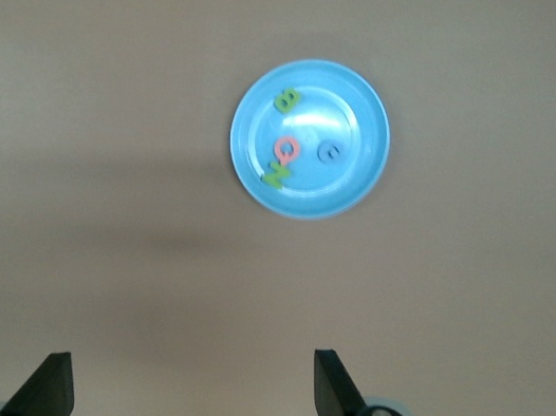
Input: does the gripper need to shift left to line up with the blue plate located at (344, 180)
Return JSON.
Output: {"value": false}
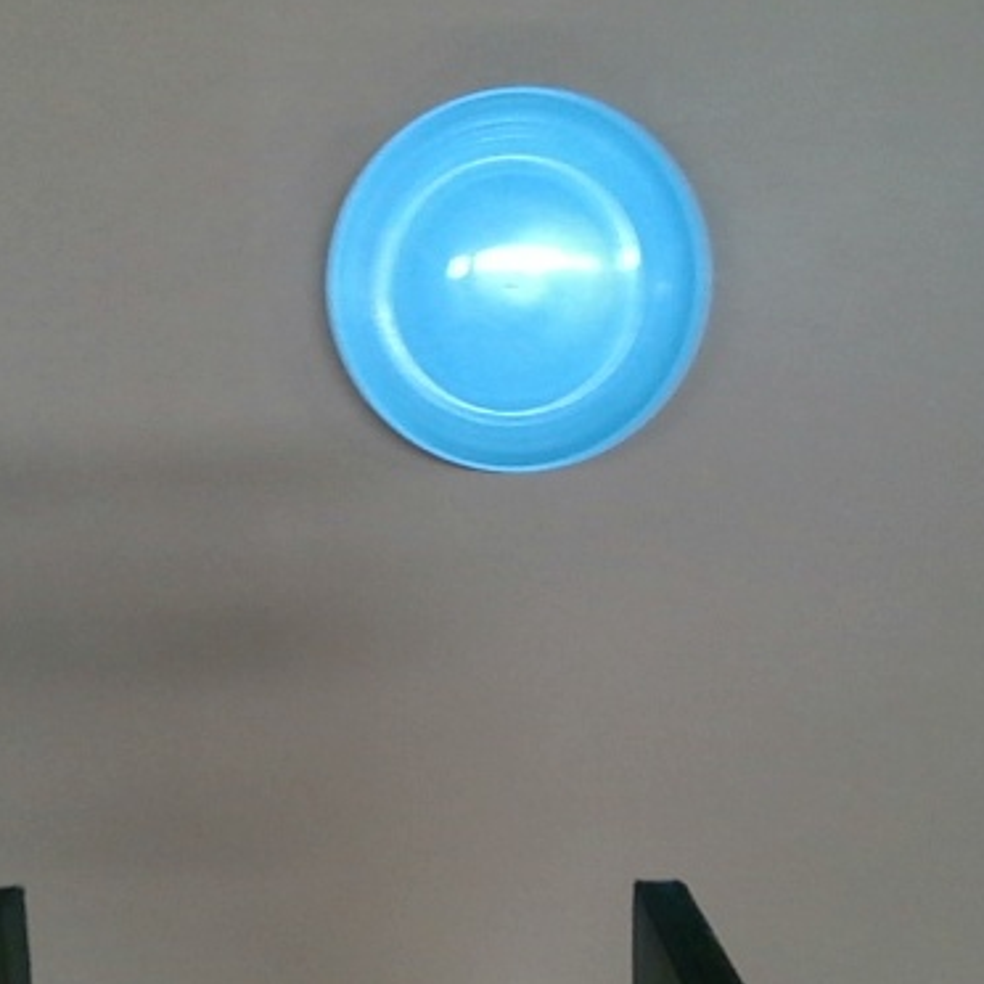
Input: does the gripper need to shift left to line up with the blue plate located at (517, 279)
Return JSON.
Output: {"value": false}
